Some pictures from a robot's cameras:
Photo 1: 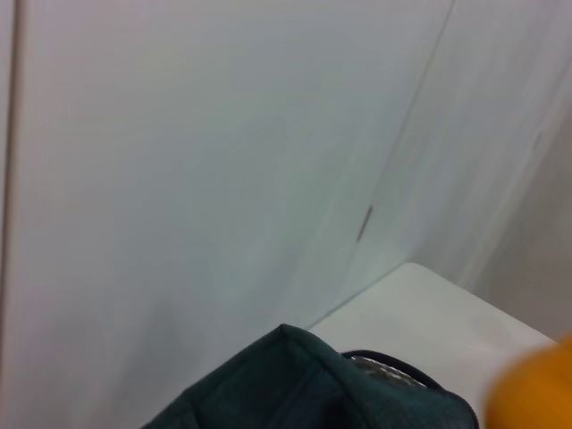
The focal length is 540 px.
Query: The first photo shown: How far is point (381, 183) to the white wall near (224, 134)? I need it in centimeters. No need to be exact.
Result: 28
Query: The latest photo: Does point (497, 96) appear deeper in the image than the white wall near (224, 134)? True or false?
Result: true
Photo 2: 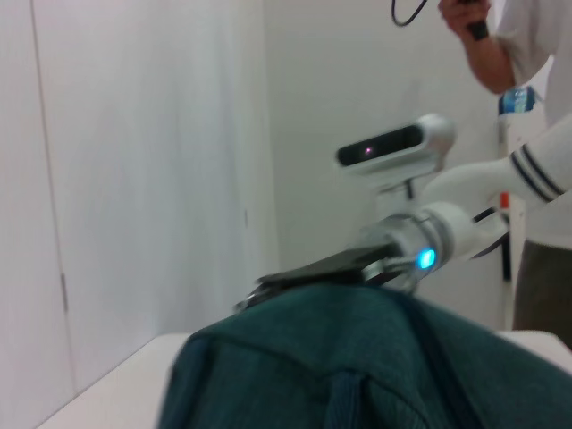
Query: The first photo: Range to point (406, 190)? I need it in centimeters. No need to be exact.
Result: 62
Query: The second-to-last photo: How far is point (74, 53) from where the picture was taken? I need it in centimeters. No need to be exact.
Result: 21
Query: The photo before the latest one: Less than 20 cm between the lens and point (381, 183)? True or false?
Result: false
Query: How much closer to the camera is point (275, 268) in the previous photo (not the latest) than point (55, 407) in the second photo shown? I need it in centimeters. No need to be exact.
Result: 14
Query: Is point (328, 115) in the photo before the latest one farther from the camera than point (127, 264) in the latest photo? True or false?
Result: false
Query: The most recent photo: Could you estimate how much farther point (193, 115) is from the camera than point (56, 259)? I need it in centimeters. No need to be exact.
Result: 41
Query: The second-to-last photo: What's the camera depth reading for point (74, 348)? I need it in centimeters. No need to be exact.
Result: 29
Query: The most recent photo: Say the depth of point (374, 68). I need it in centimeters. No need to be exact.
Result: 161
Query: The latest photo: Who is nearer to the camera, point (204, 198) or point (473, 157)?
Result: point (204, 198)
